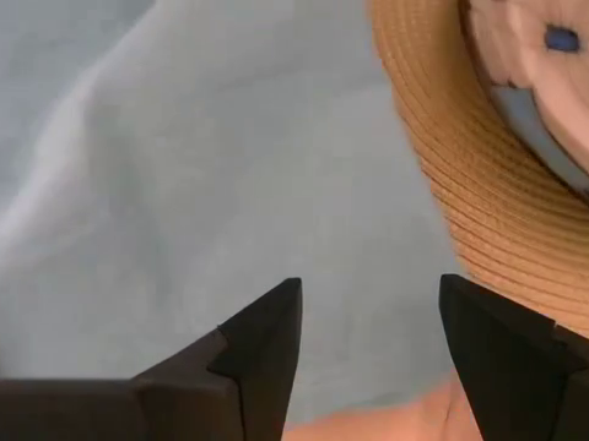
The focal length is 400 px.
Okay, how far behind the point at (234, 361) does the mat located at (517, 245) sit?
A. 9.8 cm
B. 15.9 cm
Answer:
A.
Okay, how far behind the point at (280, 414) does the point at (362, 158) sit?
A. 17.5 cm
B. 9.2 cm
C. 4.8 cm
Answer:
B.
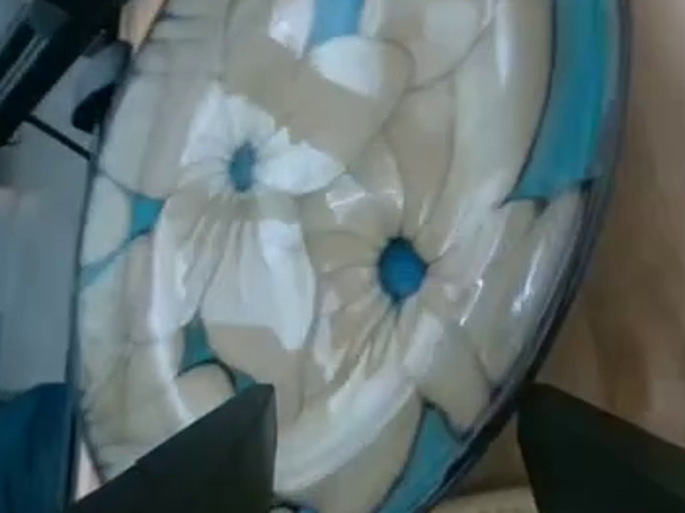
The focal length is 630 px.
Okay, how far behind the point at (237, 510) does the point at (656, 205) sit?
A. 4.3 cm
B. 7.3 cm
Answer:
A.
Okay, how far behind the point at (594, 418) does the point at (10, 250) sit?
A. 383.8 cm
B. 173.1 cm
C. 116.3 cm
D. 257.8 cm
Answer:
D.
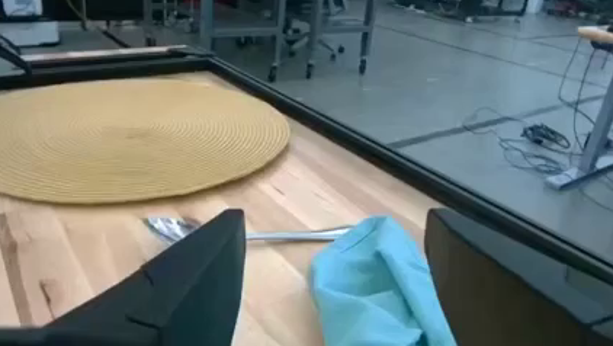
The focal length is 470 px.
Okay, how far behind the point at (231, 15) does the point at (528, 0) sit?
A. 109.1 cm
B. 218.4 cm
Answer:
B.
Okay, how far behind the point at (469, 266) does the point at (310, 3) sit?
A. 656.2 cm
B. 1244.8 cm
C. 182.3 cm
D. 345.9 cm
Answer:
D.
